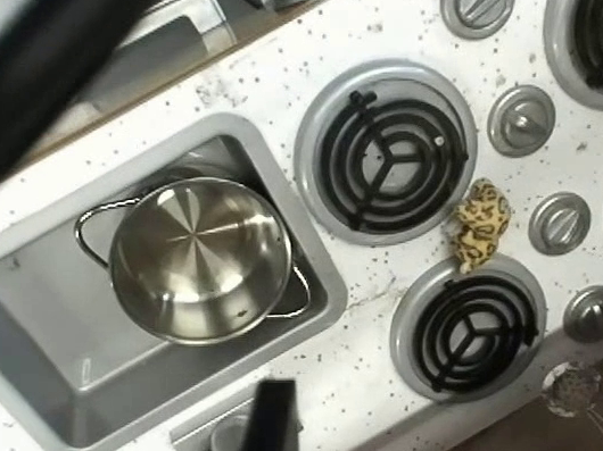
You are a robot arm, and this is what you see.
Is the claim 'the leopard-print stuffed toy is not on the left side of the photo' correct? yes
Which direction, left or right in the image, do you nudge the burner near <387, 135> to move it nearer the leopard-print stuffed toy? right
If the image centre were the origin and the x-axis pointed right, would the pot near <199, 266>'s x value be positive or negative? negative
